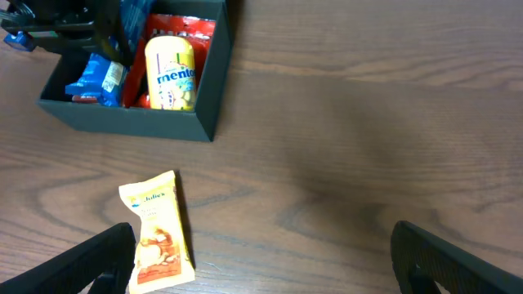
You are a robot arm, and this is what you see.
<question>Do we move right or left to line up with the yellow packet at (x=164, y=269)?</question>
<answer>left</answer>
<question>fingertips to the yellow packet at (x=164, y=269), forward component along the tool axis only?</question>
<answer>13 centimetres</answer>
